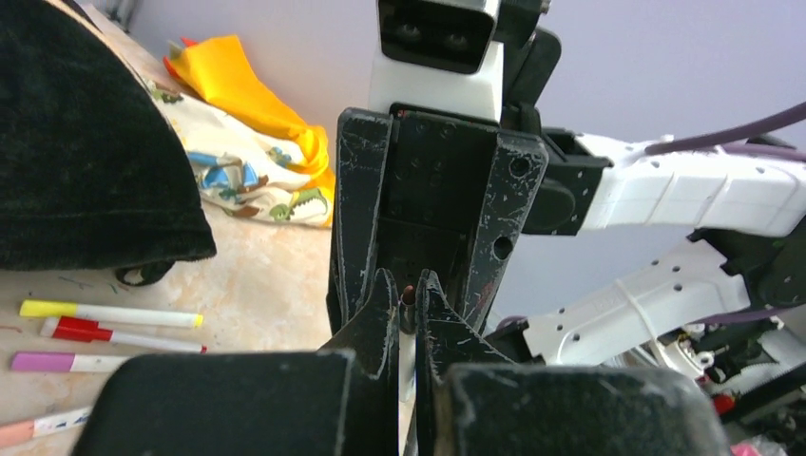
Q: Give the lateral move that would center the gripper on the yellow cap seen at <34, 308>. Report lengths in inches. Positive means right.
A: -10.4
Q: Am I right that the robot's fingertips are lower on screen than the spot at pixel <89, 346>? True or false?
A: false
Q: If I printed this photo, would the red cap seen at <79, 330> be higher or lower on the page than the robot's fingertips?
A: lower
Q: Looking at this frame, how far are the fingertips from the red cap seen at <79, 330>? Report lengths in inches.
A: 11.1
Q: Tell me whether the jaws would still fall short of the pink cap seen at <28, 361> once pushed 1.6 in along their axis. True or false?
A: false
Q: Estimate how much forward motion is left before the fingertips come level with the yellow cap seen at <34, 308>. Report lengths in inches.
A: 2.3
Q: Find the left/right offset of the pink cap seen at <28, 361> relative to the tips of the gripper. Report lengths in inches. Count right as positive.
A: -9.7
